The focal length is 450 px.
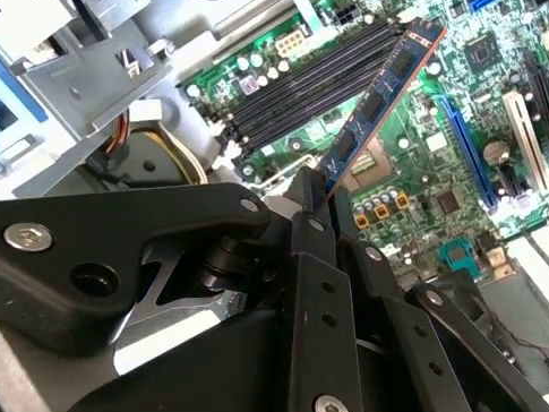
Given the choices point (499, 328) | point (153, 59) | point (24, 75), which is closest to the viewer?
point (24, 75)

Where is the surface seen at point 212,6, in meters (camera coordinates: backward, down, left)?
(-0.316, -0.140, 0.043)

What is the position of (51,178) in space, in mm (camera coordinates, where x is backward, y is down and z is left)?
(-241, -15, 117)

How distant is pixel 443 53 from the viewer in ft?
1.007

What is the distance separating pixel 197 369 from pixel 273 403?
0.041 feet

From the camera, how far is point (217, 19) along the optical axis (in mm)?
320

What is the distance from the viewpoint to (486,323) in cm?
28.3

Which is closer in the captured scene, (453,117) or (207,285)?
(207,285)

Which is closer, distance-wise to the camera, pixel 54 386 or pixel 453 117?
pixel 54 386

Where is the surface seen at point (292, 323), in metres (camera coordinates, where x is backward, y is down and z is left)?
(-0.077, 0.020, -0.003)

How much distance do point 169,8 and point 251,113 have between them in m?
0.092

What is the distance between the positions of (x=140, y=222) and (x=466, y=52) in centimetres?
29.3

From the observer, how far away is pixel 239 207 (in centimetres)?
11.0

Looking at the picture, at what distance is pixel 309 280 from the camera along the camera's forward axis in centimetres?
9.0

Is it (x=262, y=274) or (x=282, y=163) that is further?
(x=282, y=163)

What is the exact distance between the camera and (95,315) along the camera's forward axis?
0.066 m

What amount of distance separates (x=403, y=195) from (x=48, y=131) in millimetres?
254

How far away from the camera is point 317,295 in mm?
86

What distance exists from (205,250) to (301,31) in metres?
0.232

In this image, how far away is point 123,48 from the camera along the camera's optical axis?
0.947ft

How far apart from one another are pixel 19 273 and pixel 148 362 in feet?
0.073

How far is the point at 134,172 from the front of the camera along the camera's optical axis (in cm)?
37.5

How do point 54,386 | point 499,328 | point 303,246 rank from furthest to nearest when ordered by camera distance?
point 499,328
point 303,246
point 54,386
